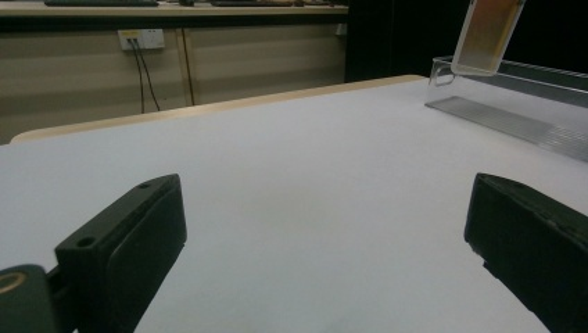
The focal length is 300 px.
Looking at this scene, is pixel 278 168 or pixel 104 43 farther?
pixel 104 43

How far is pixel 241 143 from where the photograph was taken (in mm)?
350

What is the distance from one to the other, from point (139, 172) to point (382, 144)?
0.266m

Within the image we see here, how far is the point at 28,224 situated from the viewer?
22.7 centimetres

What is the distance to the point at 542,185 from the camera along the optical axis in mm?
293

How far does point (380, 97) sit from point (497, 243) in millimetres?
464

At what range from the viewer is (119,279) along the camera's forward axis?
62 millimetres

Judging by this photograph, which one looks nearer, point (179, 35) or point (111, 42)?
point (111, 42)

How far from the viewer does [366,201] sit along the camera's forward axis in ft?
0.860

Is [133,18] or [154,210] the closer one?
[154,210]

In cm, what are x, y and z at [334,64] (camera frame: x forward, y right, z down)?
(187.7, 25.3, -63.8)

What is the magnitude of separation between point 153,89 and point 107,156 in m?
1.192

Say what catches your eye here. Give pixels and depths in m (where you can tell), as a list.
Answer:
- tray (515,71)
- case (487,33): 0.426 m

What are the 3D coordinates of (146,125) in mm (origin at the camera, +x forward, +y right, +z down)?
(386, -191, -53)

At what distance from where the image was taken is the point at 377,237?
22.5 centimetres

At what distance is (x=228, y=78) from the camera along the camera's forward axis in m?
1.560

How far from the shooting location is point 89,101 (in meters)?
1.247

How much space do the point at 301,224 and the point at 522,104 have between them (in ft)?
1.084
